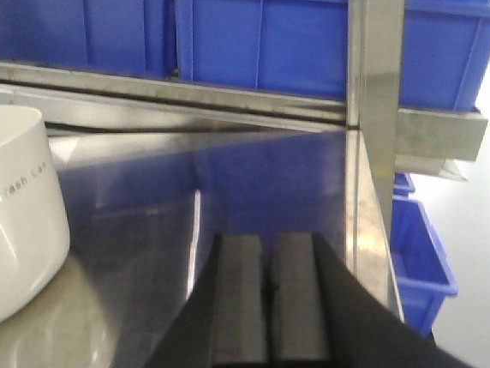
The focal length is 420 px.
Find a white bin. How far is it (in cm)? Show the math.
Pixel: (19, 222)
Endpoints: (31, 107), (31, 299)
Size in pixels = 299 - 107 = 192 px
True size ~ 13.3 cm
Depth = focal length * true size / size in pixels = 420 * 13.3 / 192 = 29.1 cm
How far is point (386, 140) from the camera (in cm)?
53.2
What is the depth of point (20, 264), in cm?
27.5
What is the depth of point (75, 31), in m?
0.664
